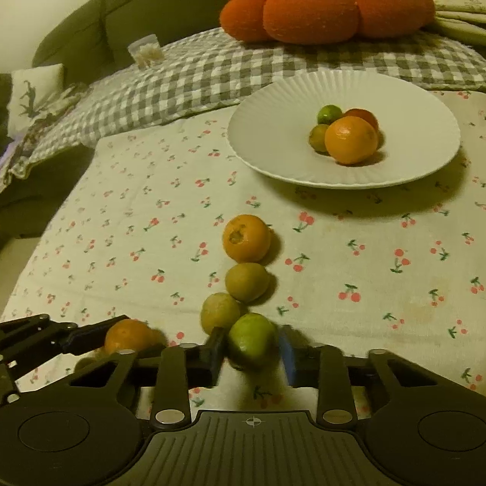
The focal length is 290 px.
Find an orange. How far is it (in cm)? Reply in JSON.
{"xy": [246, 237], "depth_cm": 19.0}
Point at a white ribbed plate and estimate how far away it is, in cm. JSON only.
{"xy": [269, 126], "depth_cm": 25.7}
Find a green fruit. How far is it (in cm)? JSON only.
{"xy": [329, 114], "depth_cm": 24.0}
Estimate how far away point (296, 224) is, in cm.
21.4
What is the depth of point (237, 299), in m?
0.18
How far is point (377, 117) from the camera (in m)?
0.25
